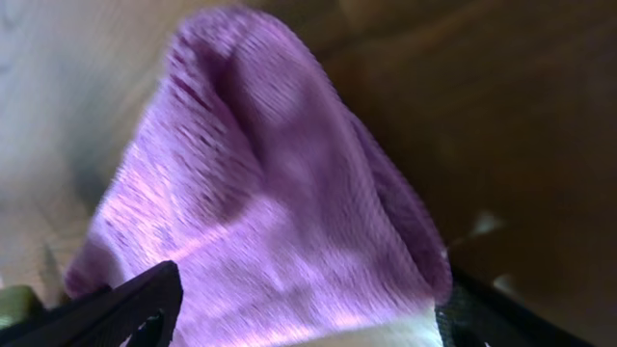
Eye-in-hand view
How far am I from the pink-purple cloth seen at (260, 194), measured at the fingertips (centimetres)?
3.9 centimetres
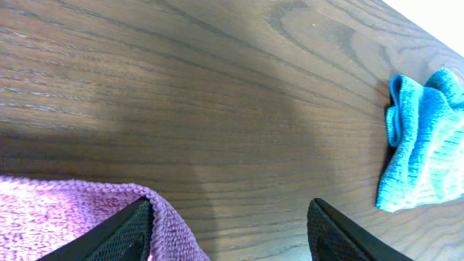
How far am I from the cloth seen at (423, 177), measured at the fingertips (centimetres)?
25.4 centimetres
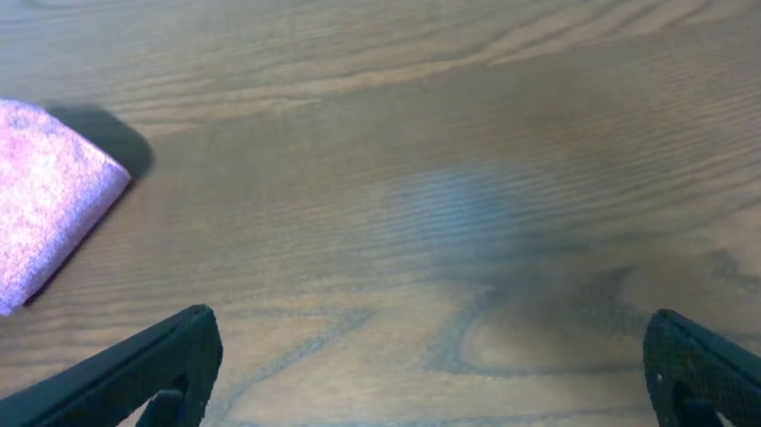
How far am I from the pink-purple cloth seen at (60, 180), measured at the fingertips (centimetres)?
34.2 centimetres
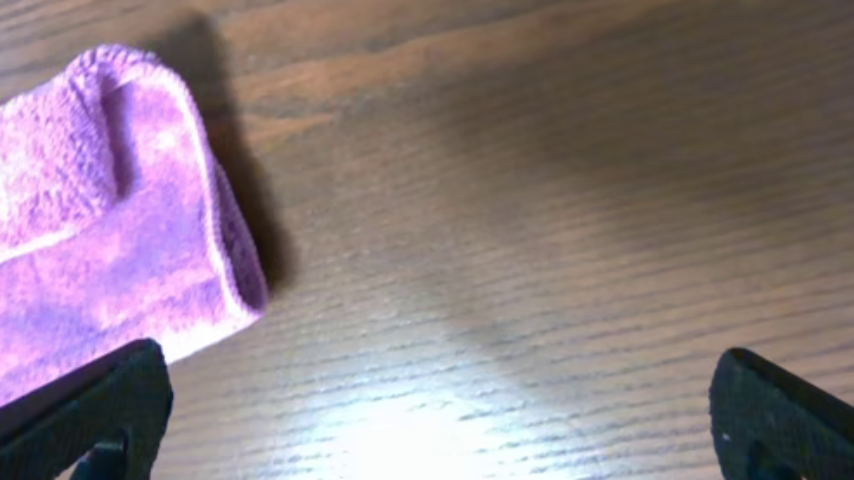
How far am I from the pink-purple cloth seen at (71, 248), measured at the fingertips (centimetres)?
19.0 centimetres
